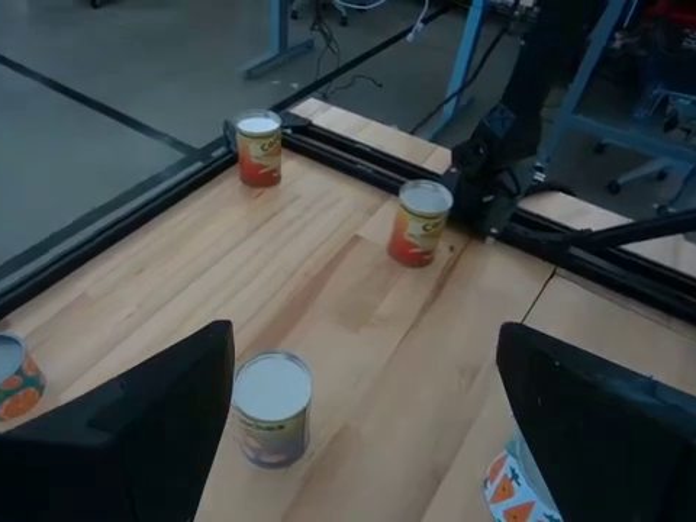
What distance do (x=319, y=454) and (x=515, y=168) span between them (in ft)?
1.56

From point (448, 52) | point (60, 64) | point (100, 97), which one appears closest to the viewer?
point (100, 97)

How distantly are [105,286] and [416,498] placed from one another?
17.09 inches

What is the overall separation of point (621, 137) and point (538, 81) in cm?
200.2

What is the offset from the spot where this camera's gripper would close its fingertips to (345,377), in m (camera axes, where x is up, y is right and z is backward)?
(-0.109, -0.009, -0.409)

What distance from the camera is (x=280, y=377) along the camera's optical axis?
40.1 centimetres

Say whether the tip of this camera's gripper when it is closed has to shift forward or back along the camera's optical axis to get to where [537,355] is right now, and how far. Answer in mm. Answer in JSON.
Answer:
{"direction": "back", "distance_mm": 18}

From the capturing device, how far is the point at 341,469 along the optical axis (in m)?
0.45

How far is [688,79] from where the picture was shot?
7.390 feet

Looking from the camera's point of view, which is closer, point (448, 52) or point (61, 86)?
point (61, 86)

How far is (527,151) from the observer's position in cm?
62.2

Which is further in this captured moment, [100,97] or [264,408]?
[100,97]

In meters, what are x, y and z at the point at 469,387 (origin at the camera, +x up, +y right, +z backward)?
(-0.142, 0.135, -0.528)

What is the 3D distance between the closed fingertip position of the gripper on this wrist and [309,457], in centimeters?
38.5

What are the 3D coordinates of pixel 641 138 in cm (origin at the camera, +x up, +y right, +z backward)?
(56.1, 134.1, -218.3)

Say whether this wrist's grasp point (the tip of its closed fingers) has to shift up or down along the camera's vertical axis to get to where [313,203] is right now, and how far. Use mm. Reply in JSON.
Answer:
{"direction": "up", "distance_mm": 109}

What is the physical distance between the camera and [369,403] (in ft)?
1.64

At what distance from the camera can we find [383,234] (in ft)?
2.29

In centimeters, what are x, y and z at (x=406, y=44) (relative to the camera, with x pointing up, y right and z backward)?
(169.2, 45.5, -368.2)

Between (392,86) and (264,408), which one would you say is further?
(392,86)

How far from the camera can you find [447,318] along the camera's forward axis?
597 mm

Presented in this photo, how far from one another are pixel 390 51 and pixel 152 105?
1.81 meters

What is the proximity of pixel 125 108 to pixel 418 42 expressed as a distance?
2.28 metres

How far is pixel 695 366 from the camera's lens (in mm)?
392

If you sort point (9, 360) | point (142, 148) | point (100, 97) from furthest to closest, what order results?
point (100, 97), point (142, 148), point (9, 360)

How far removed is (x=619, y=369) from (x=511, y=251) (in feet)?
2.14

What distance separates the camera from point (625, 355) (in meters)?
0.39
